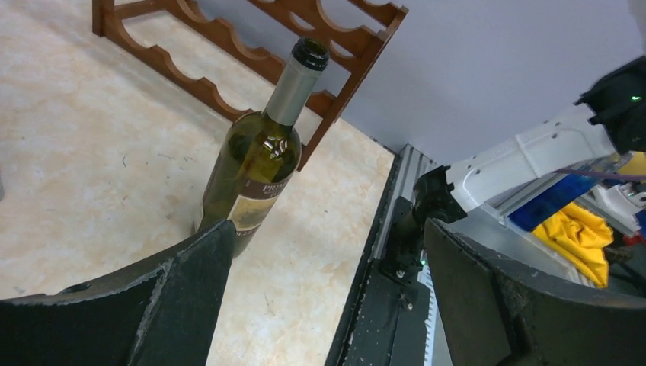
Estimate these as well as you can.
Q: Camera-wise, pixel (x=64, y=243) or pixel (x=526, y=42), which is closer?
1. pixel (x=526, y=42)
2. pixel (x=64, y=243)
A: 2
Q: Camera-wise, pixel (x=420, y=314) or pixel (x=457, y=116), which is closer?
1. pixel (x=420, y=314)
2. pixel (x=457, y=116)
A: 1
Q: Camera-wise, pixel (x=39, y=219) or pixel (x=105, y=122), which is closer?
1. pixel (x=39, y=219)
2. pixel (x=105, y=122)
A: 1
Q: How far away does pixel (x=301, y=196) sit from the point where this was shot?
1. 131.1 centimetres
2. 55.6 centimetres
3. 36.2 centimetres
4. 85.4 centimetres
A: 2
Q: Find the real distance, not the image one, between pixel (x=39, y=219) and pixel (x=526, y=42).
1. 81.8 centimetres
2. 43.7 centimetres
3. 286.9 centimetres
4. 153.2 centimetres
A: 1
